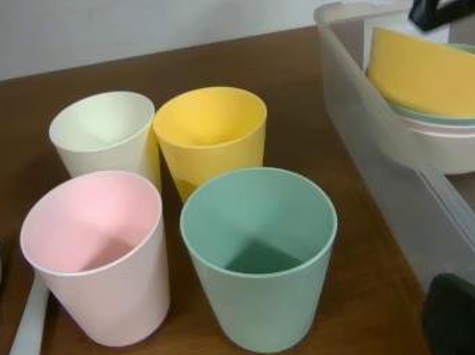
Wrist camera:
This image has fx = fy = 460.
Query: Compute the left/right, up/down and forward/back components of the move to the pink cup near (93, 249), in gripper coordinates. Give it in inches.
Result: left 2.9, down 4.6, forward 6.2
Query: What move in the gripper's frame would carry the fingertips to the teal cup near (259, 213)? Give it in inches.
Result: right 1.1, down 3.3, forward 6.0
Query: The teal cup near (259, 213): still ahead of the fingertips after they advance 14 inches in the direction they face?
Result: No
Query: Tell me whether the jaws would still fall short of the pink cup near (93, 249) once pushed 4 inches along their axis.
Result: Yes
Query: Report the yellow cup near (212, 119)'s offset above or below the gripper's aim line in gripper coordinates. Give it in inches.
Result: down 2.6
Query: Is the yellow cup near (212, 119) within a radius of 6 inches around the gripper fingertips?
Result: No
